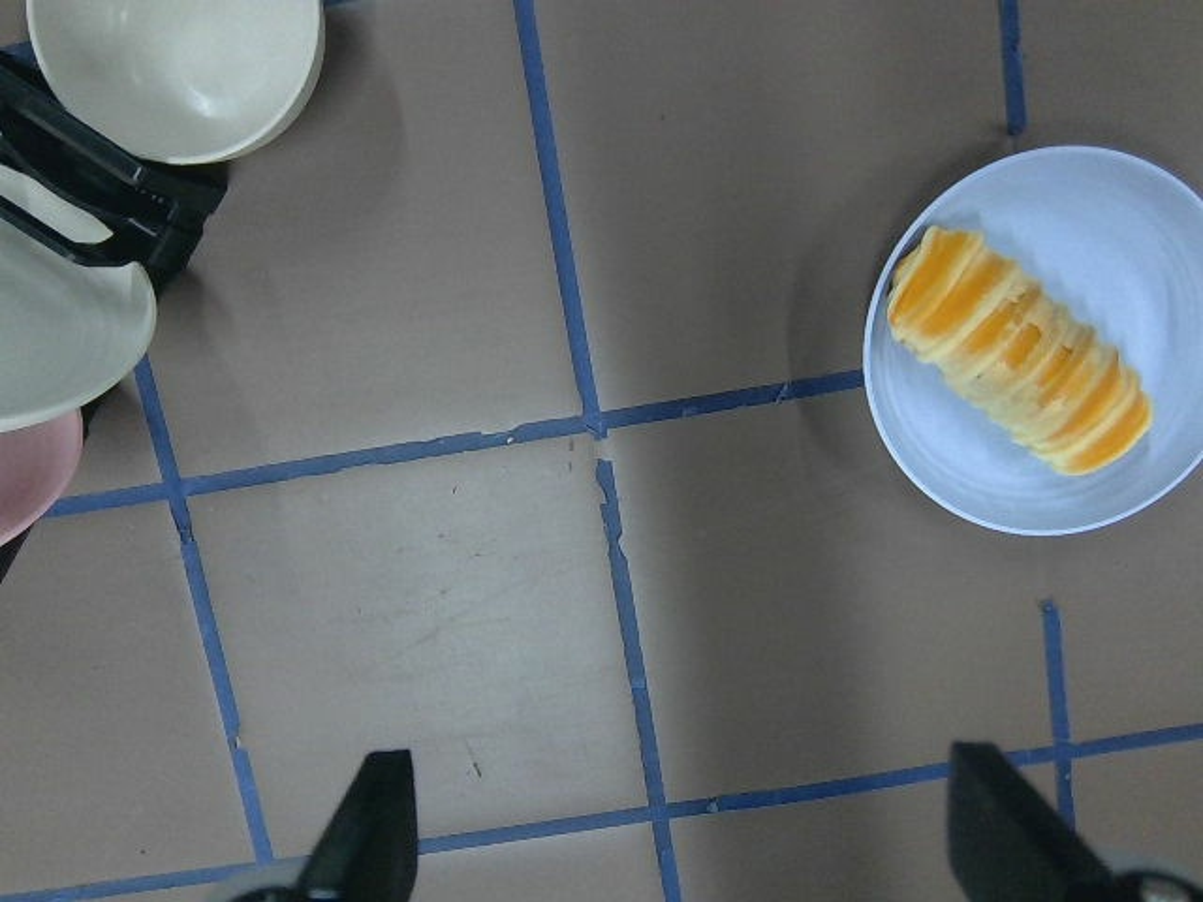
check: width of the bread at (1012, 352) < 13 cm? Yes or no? Yes.
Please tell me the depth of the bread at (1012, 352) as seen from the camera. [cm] Approximately 42.8 cm.
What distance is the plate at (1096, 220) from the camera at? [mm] Approximately 458 mm.
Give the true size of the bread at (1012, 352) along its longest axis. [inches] Approximately 5.9 in.
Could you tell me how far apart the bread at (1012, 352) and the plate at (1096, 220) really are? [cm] Approximately 9.8 cm.
